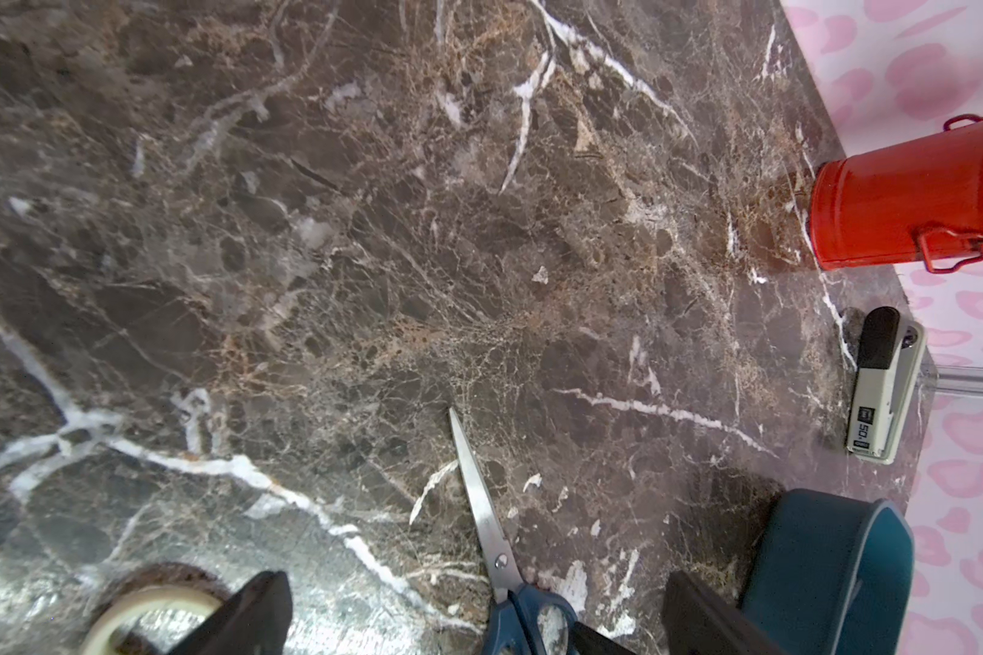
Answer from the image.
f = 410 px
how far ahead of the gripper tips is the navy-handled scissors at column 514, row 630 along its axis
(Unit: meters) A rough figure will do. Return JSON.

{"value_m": 0.07}

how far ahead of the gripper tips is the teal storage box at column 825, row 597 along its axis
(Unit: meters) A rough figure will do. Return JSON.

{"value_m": 0.13}

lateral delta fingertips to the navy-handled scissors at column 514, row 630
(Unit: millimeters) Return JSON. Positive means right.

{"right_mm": 20}

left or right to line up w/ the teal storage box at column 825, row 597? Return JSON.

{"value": "right"}

